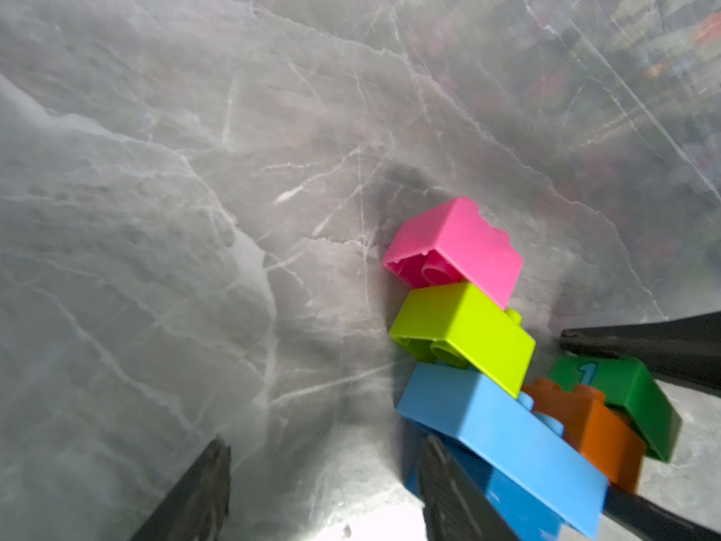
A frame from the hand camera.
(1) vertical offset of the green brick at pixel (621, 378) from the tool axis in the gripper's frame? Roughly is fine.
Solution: Up: 2 mm
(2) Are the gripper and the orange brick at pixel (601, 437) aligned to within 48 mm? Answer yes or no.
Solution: No
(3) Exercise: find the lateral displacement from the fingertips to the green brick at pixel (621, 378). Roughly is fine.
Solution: Right: 103 mm
